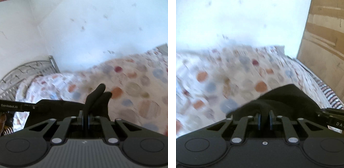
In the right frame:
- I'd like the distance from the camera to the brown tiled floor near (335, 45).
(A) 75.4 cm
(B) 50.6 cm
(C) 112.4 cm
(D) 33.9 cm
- A
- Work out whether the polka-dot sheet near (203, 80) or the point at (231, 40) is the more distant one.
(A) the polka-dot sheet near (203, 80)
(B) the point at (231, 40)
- B
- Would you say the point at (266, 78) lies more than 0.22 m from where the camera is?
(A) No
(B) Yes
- B
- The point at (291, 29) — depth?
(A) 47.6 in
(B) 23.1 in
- A
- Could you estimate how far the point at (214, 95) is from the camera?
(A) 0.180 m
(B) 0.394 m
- B
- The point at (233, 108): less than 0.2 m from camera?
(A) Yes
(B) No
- B
